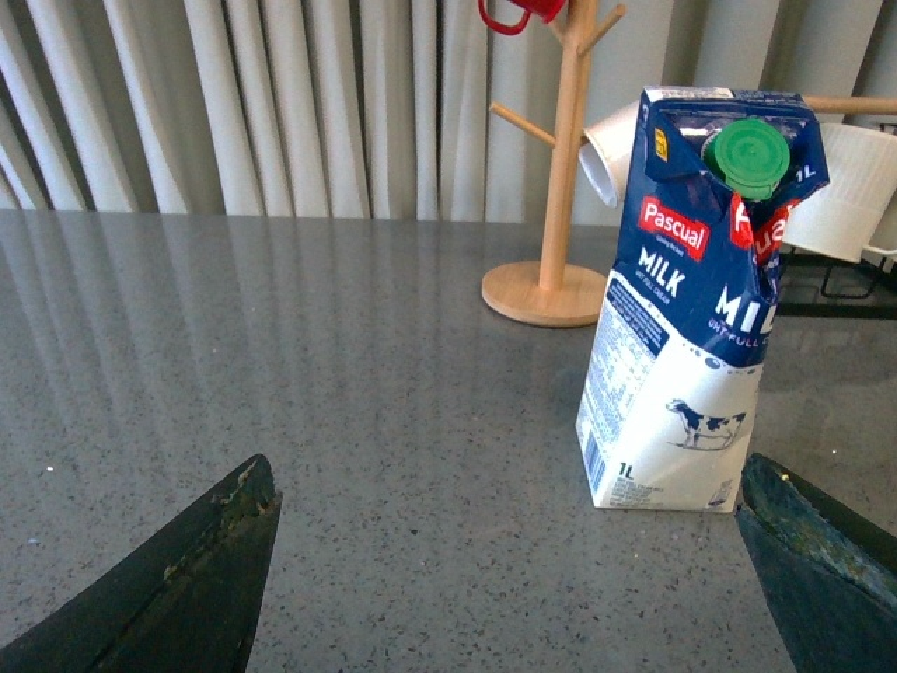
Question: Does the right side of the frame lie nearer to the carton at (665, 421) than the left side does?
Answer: yes

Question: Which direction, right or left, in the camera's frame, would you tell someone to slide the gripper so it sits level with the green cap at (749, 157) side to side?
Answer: right

